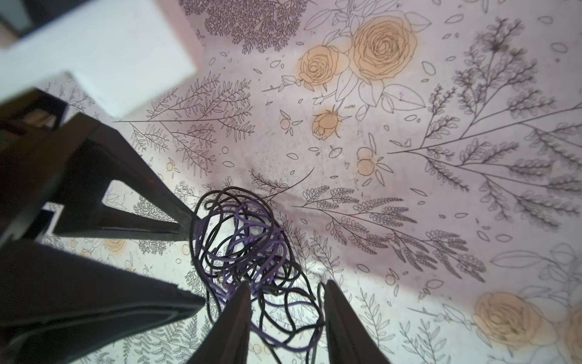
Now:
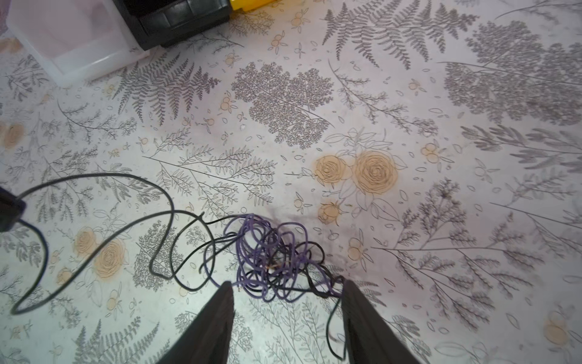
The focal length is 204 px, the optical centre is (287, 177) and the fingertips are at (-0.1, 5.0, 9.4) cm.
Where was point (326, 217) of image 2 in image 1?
[322, 131]
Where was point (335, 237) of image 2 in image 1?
[338, 153]
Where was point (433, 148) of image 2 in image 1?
out of view
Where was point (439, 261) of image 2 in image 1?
[492, 148]
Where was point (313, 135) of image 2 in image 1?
[289, 25]
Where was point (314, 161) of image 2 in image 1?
[295, 61]
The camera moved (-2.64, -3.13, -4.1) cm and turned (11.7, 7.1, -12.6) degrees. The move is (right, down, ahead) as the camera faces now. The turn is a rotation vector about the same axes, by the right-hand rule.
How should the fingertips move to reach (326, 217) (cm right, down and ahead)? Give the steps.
Match in image 1: (322, 131)
Lens distortion: small, but non-square pixels can throw off triangulation
Depth ≈ 18.9 cm
Right of the camera ≈ 3.6 cm
Down from the camera ≈ 3.5 cm
From the fingertips = (right, down, depth) - fingertips = (3.6, 3.5, 18.9) - (-0.1, 5.0, 9.4) = (3.7, -1.5, 9.5) cm
Would the fingertips close on that exact spot? no
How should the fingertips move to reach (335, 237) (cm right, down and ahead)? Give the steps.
Match in image 1: (338, 153)
Lens distortion: small, but non-square pixels can throw off triangulation
Depth ≈ 18.3 cm
Right of the camera ≈ 4.3 cm
Down from the camera ≈ 5.1 cm
From the fingertips = (right, down, depth) - fingertips = (4.3, 5.1, 18.3) - (-0.1, 5.0, 9.4) = (4.4, 0.1, 8.9) cm
Would the fingertips close on that exact spot? no
